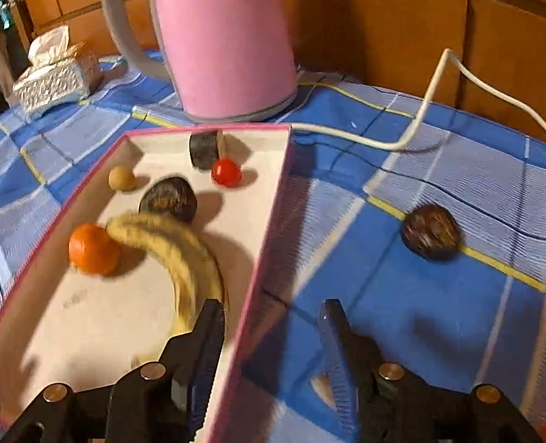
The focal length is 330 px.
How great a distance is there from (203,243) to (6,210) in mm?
305

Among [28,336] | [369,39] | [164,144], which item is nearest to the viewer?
[28,336]

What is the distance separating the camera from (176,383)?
7.4 centimetres

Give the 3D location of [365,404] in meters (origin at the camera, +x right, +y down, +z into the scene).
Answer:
(0.022, 0.044, 0.069)

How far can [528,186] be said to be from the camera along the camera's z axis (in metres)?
0.251

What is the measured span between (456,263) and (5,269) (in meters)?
0.399

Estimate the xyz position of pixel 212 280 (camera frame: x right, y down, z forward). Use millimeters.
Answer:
(-35, 34, 187)

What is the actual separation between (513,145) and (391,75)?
18.8 centimetres

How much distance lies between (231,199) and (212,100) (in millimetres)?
130

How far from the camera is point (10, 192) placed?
33.6 cm

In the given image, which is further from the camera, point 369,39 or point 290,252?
point 369,39

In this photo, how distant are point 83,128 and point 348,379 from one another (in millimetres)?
513

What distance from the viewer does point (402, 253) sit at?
0.727 ft

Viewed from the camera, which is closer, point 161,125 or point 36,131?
point 161,125

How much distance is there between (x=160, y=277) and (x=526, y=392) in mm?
259

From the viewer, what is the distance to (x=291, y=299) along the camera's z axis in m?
0.202

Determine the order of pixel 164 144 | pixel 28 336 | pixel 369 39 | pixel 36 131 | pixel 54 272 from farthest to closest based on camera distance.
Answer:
pixel 36 131
pixel 369 39
pixel 164 144
pixel 54 272
pixel 28 336

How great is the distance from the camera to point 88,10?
2.226ft

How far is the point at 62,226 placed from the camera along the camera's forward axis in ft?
0.820

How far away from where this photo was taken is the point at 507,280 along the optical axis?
195 mm

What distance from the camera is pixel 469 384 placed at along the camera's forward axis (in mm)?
153

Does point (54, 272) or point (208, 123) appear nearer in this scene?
point (54, 272)

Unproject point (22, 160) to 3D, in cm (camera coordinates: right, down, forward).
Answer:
(-38.2, -9.3, 39.7)
